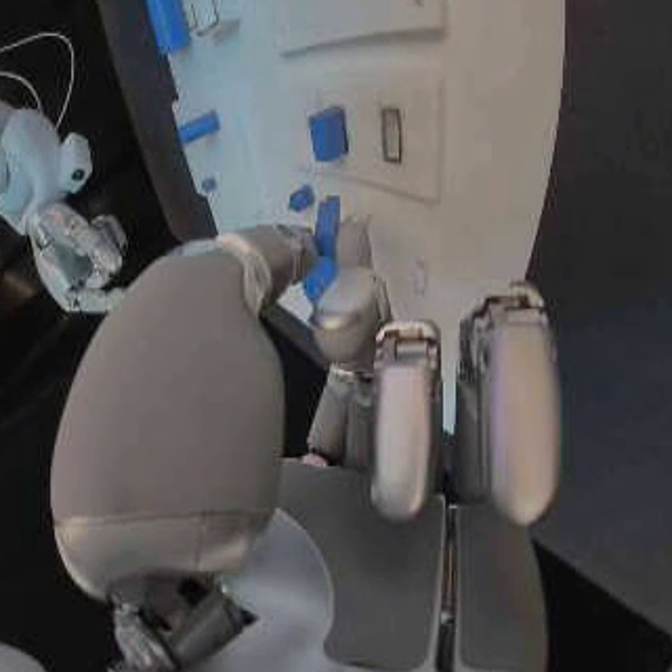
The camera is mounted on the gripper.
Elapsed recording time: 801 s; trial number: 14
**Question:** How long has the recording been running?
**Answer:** 801 seconds

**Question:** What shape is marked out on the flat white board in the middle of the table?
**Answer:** It has a rectangle with a dark outline on it.

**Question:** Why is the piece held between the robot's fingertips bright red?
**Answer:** The piece at the robot's fingertips is actually blue, not red.

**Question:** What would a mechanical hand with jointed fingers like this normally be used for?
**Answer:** It is normally used for gripping and handling objects.

**Question:** Range to point (276, 158)? A rough figure will do. Reply in plain English.
**Answer:** About 214 millimeters from the camera.

